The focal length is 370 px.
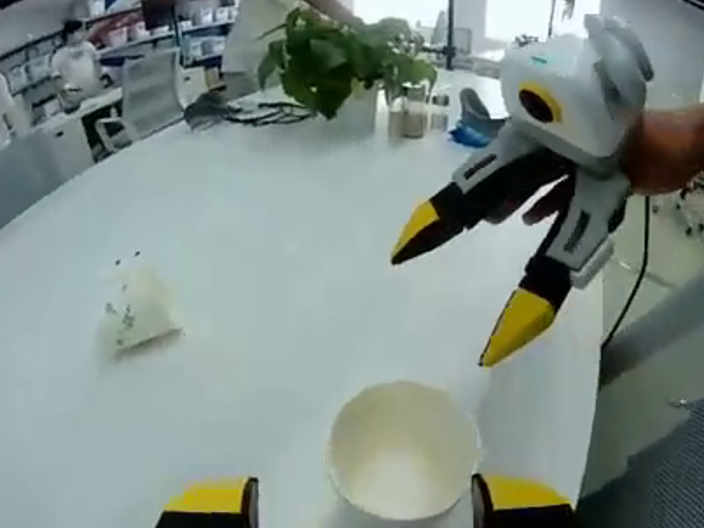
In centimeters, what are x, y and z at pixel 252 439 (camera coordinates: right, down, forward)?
(-8.3, 14.1, 27.0)

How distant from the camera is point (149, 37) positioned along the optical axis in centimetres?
377.9

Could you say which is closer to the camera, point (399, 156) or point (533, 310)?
point (533, 310)

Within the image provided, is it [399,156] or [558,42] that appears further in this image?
[399,156]

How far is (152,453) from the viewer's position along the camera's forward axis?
253 millimetres

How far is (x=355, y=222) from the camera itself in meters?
0.522

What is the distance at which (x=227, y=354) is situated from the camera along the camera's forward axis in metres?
0.342

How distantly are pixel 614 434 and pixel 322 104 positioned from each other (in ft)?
2.664

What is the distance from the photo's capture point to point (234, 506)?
0.080 meters

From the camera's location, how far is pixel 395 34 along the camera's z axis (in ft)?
2.314

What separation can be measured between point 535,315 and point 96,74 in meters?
4.313

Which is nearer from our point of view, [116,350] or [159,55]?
[116,350]

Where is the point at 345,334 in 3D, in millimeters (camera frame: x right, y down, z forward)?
(-7, 69, 360)

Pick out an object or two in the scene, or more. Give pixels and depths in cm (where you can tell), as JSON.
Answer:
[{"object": "white table", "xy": [231, 291], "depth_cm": 41.3}, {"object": "potted plant", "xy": [345, 58], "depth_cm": 66.8}, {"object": "grey mesh chair", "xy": [701, 483]}, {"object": "crumpled cup", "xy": [144, 310], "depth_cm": 32.0}]

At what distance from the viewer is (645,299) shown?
1543 millimetres

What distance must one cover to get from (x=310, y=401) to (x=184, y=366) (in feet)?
0.440

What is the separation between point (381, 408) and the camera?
0.178 meters

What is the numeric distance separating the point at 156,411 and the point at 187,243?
0.272 m
